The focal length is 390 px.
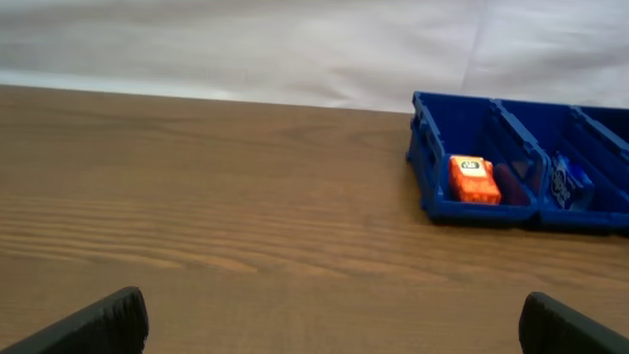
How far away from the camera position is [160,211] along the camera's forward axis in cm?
37.9

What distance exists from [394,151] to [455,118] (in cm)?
8.6

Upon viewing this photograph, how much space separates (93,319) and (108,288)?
249 millimetres

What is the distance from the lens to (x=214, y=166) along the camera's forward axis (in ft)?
1.475

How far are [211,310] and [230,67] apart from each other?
0.402 meters

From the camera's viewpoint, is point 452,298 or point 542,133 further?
point 542,133

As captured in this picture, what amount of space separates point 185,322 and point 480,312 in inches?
8.70

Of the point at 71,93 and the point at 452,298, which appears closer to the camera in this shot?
the point at 452,298

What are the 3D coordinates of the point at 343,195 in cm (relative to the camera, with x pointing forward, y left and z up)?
(41.9, -3.2, -2.0)

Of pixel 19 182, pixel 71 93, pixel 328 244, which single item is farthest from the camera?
pixel 71 93

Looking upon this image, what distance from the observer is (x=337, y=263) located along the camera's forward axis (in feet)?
1.094

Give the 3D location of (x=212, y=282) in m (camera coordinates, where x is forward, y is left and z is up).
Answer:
(0.310, 0.081, -0.084)

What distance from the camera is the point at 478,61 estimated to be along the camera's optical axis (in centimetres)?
56.0

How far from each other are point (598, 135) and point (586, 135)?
1.8 centimetres

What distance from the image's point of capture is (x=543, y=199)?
1.164 feet

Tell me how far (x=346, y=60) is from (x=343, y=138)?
12.6 cm

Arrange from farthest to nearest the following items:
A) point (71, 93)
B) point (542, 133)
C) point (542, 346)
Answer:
point (71, 93), point (542, 133), point (542, 346)

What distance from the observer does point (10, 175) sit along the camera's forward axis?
0.412 m

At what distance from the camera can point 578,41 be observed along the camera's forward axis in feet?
1.771

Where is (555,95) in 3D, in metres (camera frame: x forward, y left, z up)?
(0.586, -0.374, 0.127)

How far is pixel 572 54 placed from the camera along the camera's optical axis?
0.551m

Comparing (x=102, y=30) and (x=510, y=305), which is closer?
(x=510, y=305)

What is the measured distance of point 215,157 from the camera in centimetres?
46.8
